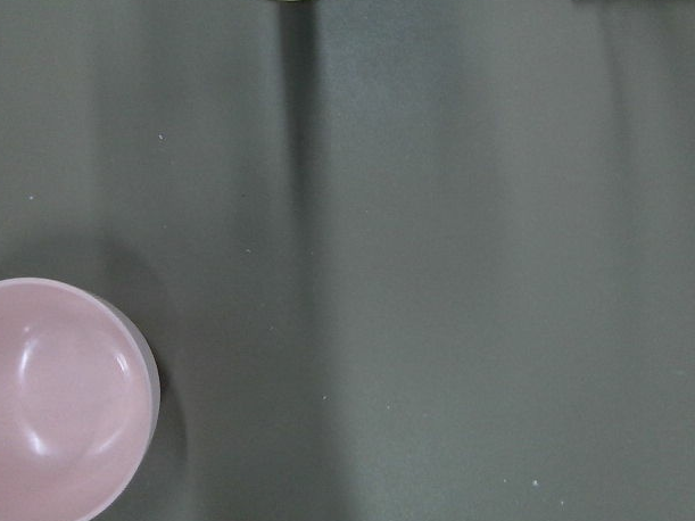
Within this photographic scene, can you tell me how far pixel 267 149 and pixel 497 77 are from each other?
150 millimetres

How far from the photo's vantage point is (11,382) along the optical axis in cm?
32.4

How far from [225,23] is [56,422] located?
0.272 m

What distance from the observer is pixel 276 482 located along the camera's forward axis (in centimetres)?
32.7

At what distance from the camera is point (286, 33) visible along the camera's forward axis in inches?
13.09

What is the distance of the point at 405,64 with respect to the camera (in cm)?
32.9

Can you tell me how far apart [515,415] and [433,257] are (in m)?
0.108

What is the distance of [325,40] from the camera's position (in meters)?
0.331

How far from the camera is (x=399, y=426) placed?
32.4 cm

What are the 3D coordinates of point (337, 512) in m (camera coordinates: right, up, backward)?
(-0.006, -0.155, -0.325)

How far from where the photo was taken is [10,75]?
1.113 ft

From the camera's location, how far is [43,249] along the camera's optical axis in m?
0.337

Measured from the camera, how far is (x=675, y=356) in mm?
318

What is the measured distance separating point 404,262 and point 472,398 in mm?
93

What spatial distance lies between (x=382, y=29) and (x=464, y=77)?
0.060 m

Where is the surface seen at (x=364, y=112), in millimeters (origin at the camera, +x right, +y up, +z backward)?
(11, 93, -329)

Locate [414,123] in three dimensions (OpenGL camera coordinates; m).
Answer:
(0.042, 0.086, -0.328)

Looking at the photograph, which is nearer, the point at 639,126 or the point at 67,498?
the point at 67,498

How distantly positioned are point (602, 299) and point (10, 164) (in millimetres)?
382
